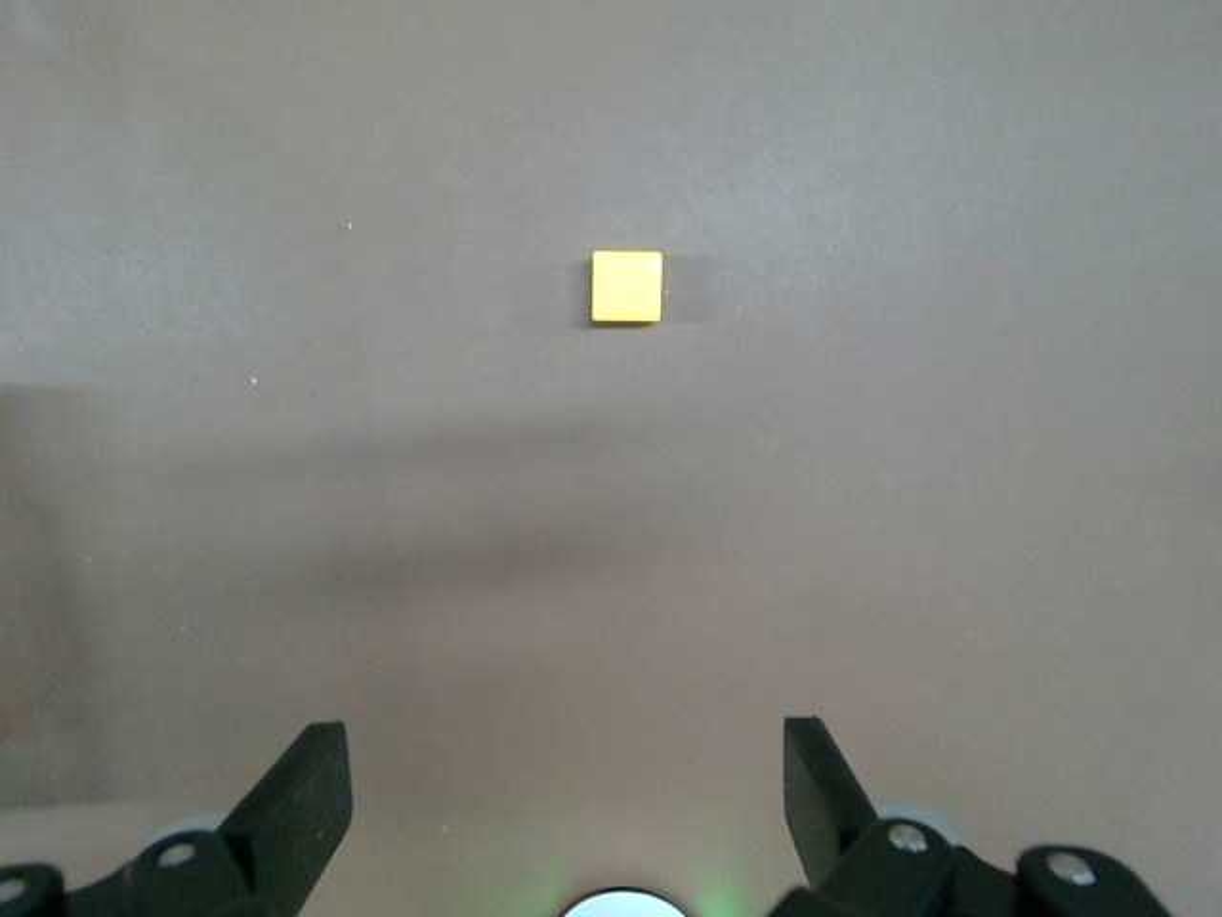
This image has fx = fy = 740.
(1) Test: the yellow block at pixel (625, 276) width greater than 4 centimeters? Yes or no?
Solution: Yes.
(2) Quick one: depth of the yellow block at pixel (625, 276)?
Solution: Approximately 54.1 centimeters.
